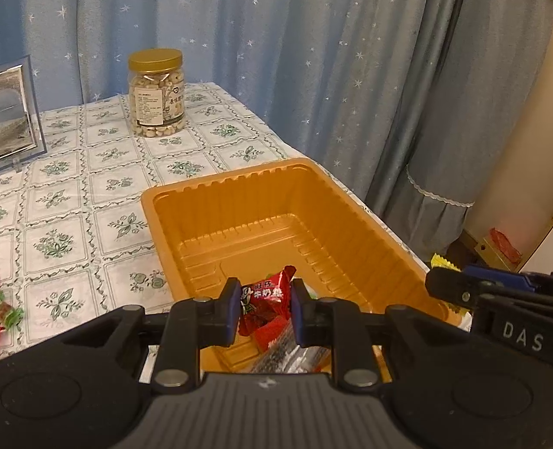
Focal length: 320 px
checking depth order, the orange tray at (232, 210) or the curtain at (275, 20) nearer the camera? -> orange tray
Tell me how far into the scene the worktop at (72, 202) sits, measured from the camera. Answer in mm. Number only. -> 367
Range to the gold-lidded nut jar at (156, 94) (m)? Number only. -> 0.463
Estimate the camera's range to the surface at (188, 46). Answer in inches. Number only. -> 26.6
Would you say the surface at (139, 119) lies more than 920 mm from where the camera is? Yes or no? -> No.
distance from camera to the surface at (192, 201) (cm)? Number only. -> 34.0
